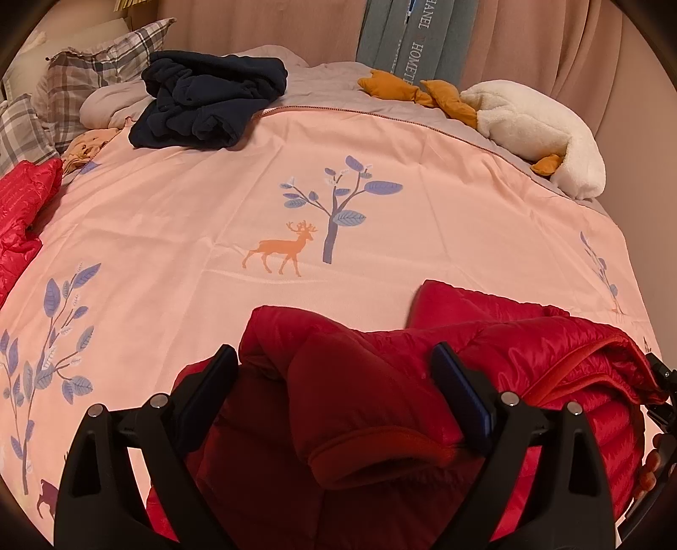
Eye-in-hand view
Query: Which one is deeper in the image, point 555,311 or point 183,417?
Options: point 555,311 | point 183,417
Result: point 555,311
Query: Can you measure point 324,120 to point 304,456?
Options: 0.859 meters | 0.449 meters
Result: 0.449 meters
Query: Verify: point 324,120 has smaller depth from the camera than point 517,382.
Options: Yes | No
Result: No
